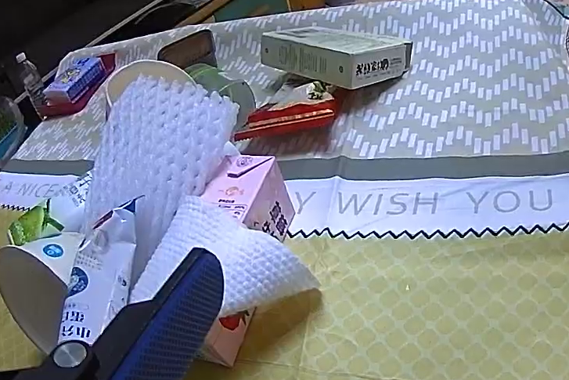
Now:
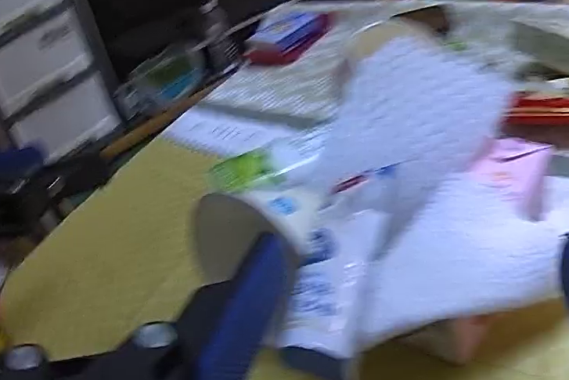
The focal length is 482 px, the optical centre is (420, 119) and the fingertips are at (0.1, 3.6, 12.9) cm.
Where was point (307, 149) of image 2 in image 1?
[81, 194]
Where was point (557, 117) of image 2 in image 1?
[297, 124]
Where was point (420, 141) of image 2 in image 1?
[159, 172]
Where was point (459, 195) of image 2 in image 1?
[191, 216]
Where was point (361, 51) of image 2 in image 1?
[113, 95]
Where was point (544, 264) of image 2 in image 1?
[264, 266]
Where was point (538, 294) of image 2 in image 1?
[262, 294]
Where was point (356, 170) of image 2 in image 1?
[110, 208]
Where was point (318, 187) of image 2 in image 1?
[84, 229]
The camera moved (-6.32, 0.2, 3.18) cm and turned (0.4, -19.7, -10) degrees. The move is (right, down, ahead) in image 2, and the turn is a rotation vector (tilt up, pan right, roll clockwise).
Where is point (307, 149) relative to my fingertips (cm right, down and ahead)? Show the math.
In image 1: (81, 194)
Lens distortion: too large to triangulate
Depth ~ 29.5 cm
Right of the camera = (x - centre x) * depth / focal length = (307 - 420) * 29.5 / 482 = -6.9 cm
Down from the camera = (y - centre y) * depth / focal length = (149 - 119) * 29.5 / 482 = 1.8 cm
From the fingertips = (right, down, depth) - fingertips = (-6.9, 1.8, 29.5) - (0.1, 3.6, 12.9) = (-7.0, -1.8, 16.6) cm
Between the fingers? no
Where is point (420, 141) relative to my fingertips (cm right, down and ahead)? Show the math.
In image 1: (159, 172)
Lens distortion: too large to triangulate
Depth ~ 25.9 cm
Right of the camera = (x - centre x) * depth / focal length = (420 - 420) * 25.9 / 482 = 0.0 cm
Down from the camera = (y - centre y) * depth / focal length = (141 - 119) * 25.9 / 482 = 1.2 cm
From the fingertips = (right, down, depth) - fingertips = (0.0, 1.2, 25.9) - (0.1, 3.6, 12.9) = (-0.1, -2.4, 13.0) cm
Between the fingers? no
